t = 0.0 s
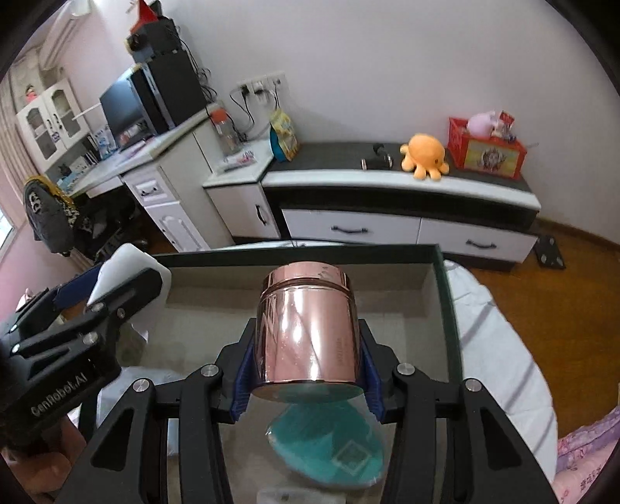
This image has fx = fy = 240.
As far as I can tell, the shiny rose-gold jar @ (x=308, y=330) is 84 mm from the camera.
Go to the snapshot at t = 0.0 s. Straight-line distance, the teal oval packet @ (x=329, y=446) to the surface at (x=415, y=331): 104 mm.
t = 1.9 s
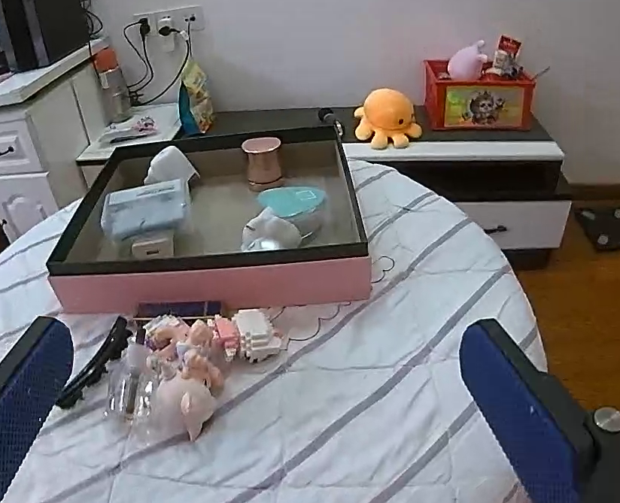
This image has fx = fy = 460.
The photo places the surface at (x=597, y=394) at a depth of 1011 mm.
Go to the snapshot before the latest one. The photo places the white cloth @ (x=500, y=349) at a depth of 132 mm.
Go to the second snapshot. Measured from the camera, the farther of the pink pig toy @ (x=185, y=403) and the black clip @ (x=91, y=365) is the black clip.
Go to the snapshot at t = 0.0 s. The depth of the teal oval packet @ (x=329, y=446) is 99 mm.
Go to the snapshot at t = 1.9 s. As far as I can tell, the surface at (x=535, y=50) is 1345 mm from the camera.
